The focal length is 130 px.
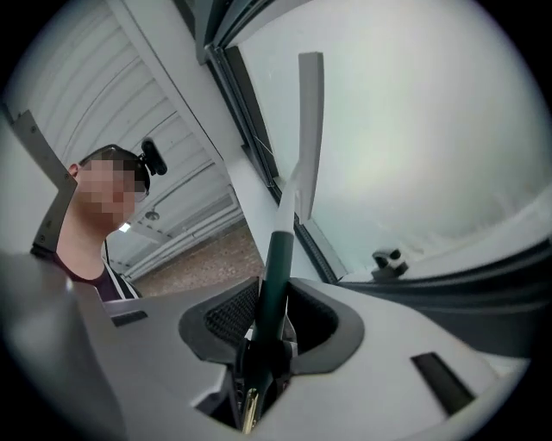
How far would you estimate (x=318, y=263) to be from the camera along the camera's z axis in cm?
62.7

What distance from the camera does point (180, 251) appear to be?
6.839ft

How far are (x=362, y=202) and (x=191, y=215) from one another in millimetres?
2476

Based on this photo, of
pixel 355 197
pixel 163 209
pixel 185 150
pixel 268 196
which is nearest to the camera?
pixel 355 197

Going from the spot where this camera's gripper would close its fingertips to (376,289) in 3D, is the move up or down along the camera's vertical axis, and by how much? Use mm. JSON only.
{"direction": "down", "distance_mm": 106}

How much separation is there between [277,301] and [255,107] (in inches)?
27.57

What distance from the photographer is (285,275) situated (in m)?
0.101

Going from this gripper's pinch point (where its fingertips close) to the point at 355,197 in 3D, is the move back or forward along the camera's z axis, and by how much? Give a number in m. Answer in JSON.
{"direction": "forward", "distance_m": 0.188}

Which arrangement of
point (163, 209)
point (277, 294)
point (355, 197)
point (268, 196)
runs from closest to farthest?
point (277, 294) → point (355, 197) → point (268, 196) → point (163, 209)

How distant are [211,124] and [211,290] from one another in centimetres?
142.7

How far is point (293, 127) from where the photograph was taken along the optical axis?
38.6 cm

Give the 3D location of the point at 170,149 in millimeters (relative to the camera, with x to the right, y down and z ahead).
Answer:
(-1191, -779, 1157)

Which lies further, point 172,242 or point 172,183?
point 172,242

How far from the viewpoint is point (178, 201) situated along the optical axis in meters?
1.740

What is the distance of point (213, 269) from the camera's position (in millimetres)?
1932

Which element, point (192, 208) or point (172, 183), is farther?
point (192, 208)

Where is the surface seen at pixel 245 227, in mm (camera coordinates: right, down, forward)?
(-484, 176, 2138)

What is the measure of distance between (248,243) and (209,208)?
3.097 ft

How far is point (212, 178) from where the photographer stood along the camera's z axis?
175.6 cm

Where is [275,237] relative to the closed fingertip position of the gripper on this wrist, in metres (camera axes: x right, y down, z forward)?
(0.008, -0.036, 0.005)

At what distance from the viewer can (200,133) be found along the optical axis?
1.058 metres

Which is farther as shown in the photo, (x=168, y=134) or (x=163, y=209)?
(x=163, y=209)

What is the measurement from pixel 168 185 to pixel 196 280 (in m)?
1.568

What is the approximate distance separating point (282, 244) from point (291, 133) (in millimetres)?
460

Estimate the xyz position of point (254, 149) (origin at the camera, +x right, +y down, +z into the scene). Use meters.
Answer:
(-0.109, -0.364, 0.647)

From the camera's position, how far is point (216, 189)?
1.941 m

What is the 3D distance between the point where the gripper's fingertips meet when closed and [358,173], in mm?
278
